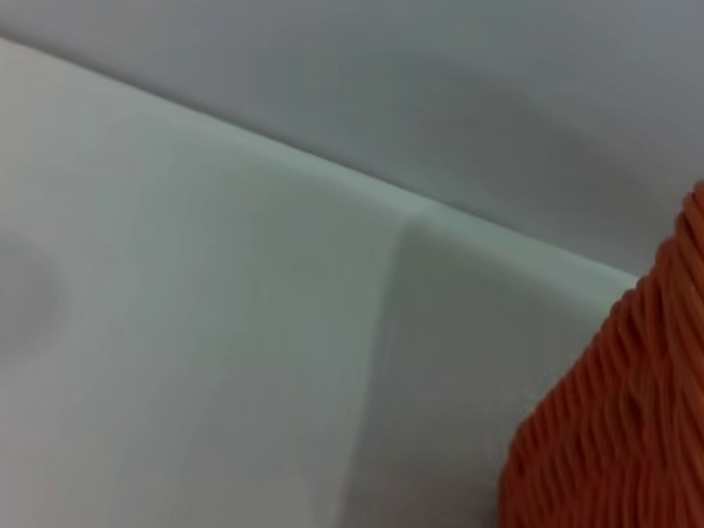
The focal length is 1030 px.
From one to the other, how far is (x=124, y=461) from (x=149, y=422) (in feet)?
0.037

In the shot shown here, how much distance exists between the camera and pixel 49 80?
27.7 cm

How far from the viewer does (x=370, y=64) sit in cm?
27.8

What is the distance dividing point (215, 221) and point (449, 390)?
8.7cm

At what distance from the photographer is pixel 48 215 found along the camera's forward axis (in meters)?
0.261

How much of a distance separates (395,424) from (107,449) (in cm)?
8.5

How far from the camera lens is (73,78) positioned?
281 millimetres

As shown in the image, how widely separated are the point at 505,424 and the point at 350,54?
0.406 ft

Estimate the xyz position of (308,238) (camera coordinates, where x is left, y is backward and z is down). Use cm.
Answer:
(1.3, -30.3, -0.7)

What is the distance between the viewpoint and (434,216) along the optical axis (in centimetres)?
33.6

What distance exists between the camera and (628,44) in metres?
0.265

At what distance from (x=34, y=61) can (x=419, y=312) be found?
0.131 m

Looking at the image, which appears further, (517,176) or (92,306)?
(517,176)

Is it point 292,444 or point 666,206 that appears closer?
point 292,444

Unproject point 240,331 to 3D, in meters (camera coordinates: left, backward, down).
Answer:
(0.030, -0.278, 0.018)

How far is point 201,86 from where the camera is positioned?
290 mm

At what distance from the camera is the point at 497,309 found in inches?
13.22

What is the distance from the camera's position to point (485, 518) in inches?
11.71

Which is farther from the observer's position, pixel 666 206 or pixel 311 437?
pixel 666 206

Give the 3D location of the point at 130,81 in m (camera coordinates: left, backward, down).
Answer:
(0.061, -0.289, -0.051)

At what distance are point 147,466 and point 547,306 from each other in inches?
6.19
